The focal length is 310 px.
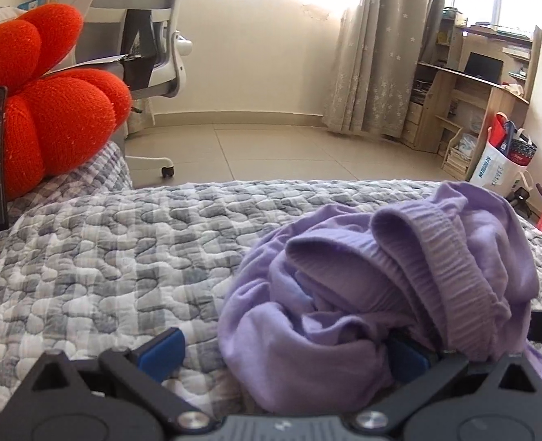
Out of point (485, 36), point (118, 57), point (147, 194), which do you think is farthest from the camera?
point (485, 36)

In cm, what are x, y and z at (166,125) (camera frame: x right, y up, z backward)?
(-71.5, 66.6, -195.9)

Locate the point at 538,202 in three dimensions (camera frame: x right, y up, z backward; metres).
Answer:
(1.612, 0.179, -1.325)

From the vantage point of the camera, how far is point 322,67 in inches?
81.52

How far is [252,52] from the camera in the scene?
6.279 feet

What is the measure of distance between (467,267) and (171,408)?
0.348 feet

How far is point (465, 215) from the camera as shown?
0.395ft

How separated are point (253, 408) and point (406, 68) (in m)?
2.45

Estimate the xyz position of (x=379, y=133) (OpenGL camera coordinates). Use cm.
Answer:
(82.2, 69.0, -218.6)

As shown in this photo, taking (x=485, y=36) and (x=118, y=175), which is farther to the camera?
(x=485, y=36)

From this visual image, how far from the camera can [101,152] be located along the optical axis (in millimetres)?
476

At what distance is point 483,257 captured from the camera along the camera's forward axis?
10.3 cm

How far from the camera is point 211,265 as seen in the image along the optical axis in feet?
0.67

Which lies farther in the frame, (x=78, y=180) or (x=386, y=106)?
(x=386, y=106)

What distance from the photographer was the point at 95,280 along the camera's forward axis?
7.05 inches

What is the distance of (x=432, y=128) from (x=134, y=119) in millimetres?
2169

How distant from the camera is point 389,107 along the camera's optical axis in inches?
82.97

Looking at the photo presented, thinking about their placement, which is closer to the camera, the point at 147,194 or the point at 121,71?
the point at 147,194

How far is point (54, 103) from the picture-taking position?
27.9cm

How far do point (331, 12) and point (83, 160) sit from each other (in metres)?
2.23

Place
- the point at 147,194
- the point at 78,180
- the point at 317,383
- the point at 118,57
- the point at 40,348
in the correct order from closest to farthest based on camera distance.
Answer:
1. the point at 317,383
2. the point at 40,348
3. the point at 147,194
4. the point at 78,180
5. the point at 118,57

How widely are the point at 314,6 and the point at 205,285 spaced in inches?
91.34

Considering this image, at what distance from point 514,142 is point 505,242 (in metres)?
1.93
